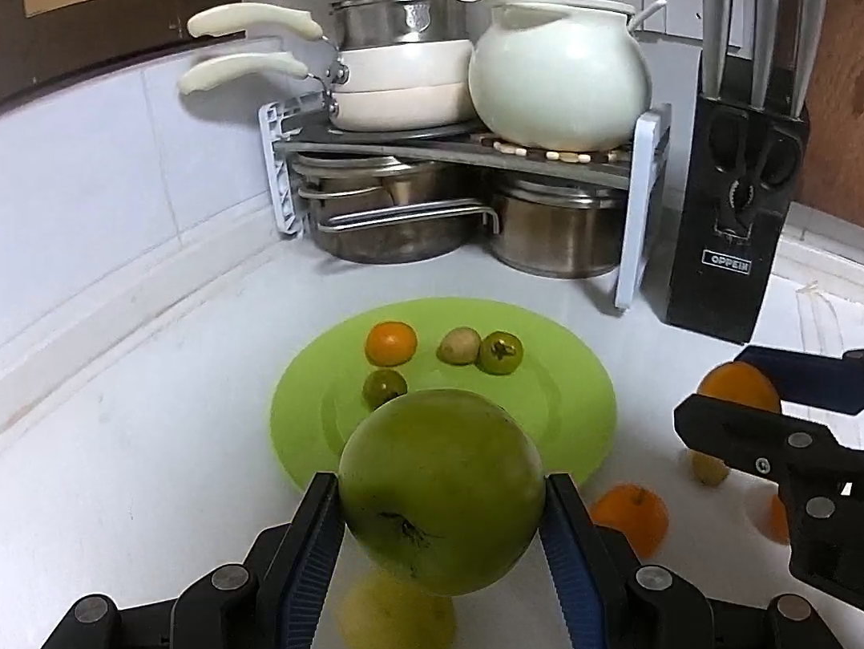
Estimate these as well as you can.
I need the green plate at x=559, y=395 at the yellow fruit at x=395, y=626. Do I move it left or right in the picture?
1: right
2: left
2
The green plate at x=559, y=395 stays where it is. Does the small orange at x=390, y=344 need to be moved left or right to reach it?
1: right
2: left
1
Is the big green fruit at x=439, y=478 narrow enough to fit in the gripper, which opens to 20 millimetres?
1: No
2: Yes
1
